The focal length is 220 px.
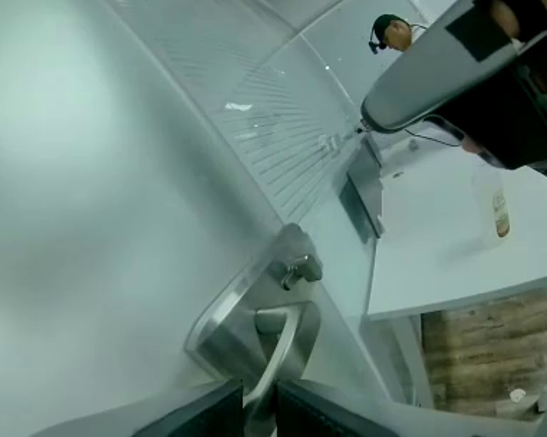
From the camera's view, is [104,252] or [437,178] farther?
[437,178]

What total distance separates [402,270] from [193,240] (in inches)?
19.97

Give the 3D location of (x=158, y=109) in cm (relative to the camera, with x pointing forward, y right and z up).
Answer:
(25.7, -14.2, 14.7)

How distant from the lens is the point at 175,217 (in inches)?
8.45

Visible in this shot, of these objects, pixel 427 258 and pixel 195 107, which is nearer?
pixel 195 107

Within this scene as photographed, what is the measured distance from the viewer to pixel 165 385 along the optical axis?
130 millimetres

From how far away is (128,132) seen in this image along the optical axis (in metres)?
0.211

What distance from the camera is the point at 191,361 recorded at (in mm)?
157

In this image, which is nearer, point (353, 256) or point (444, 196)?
point (353, 256)

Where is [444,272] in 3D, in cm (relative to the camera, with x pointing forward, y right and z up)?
(41.3, 38.4, -9.9)

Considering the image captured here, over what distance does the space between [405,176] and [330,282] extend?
1.059 m

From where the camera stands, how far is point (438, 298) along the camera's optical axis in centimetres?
36.2

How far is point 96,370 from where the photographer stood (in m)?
0.101

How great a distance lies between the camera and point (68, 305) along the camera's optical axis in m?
0.108

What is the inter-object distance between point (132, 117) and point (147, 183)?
0.304ft

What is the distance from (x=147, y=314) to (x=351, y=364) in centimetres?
36.8

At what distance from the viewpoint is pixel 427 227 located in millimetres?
609
